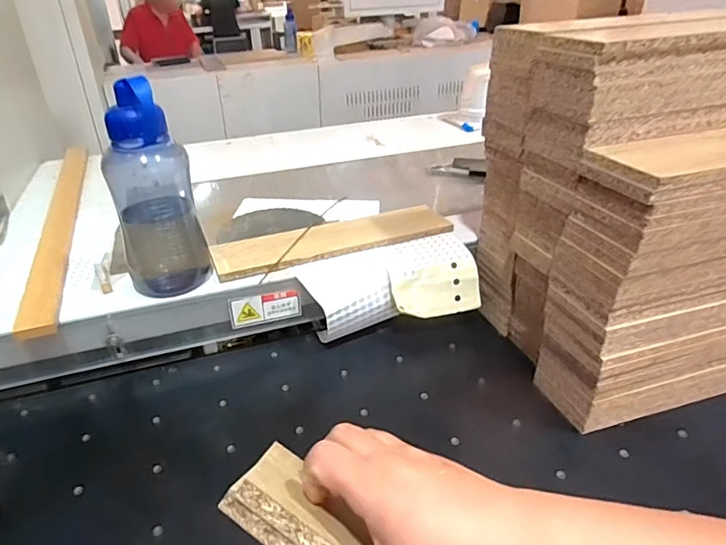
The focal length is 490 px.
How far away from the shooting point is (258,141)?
3.875 ft

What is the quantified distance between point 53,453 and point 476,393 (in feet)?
1.696

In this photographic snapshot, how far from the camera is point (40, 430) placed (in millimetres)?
567

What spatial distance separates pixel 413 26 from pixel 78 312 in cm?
257.7

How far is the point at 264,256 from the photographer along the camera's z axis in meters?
0.685

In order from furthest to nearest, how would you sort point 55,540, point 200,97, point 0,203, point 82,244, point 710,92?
point 200,97, point 0,203, point 82,244, point 710,92, point 55,540

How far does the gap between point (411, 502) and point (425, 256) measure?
49.6 centimetres

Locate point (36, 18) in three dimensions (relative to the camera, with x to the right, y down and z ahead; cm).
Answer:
(-97.0, -75.6, 137.6)

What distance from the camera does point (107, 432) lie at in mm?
567

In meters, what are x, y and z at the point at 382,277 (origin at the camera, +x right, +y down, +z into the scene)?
(0.026, 0.007, 0.695)

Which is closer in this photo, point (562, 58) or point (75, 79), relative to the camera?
point (562, 58)

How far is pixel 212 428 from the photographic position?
57.6 centimetres

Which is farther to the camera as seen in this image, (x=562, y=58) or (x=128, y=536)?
(x=562, y=58)

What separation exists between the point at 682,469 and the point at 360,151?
0.832 meters

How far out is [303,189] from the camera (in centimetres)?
95.3

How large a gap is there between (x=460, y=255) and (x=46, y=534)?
60.2 centimetres

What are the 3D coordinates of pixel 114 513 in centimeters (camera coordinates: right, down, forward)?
(-25.6, 24.7, 48.2)

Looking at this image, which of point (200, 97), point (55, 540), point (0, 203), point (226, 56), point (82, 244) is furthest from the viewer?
point (226, 56)

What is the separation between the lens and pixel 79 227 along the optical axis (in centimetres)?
77.8

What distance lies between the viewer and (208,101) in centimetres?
215.1

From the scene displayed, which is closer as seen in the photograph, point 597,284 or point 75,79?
point 597,284

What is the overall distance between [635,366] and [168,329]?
0.567 meters

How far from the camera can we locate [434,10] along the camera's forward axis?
2.595 metres
